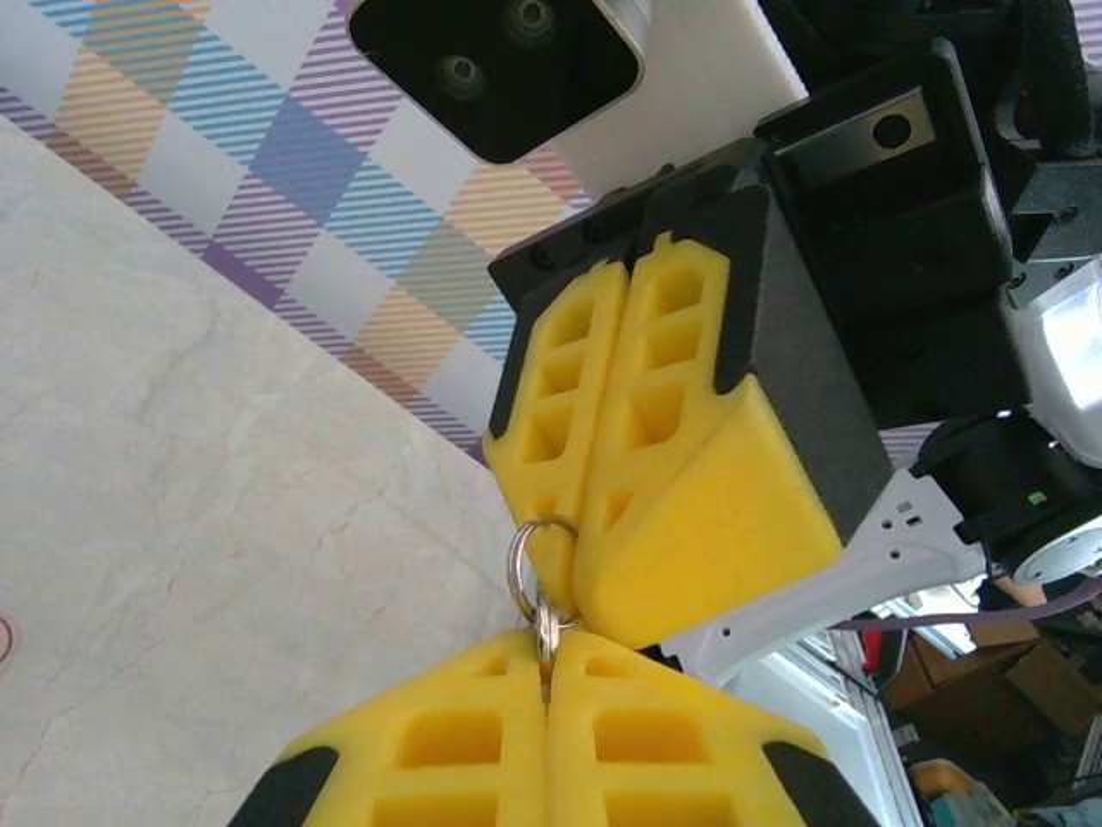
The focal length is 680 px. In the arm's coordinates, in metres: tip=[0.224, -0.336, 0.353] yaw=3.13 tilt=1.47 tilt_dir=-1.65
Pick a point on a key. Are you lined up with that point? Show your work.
Key: pixel (551, 617)
Going straight down, the gripper lands at: (546, 671)
Error right in the image ≈ -0.005 m
Error up in the image ≈ 0.003 m
Image right, in the arm's axes = (cos(yaw), sin(yaw)) = (cos(3.13), sin(3.13)) = (-1.000, 0.012)
Image up, in the arm's axes = (-sin(yaw), cos(yaw)) = (-0.012, -1.000)
Move = error right × image right + error up × image up = -0.005 × (-1.000, 0.012) + 0.003 × (-0.012, -1.000) = (0.005, -0.003) m
Target = tip + move = (0.224, -0.336) + (0.005, -0.003) = (0.229, -0.339) m
Distance to move = √(0.005² + (-0.003)²) = 0.006 m
Lined up (within 0.02 m)? 0.006 < 0.02, so yes
